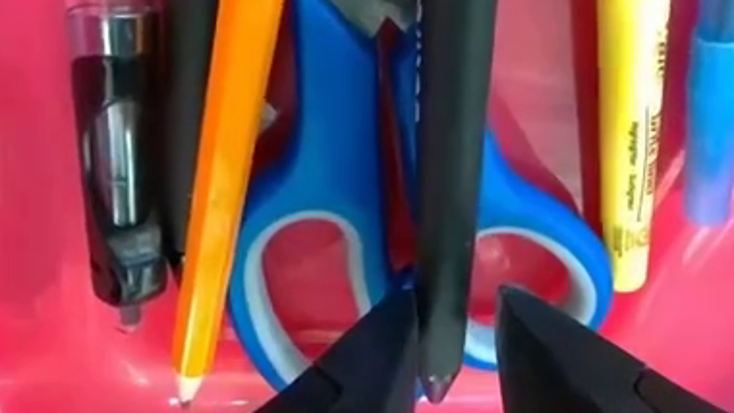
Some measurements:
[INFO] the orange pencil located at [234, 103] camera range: 8.7 cm
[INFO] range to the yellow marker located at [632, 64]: 9.5 cm
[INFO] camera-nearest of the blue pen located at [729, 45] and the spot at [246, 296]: the blue pen located at [729, 45]
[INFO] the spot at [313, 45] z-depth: 8.8 cm
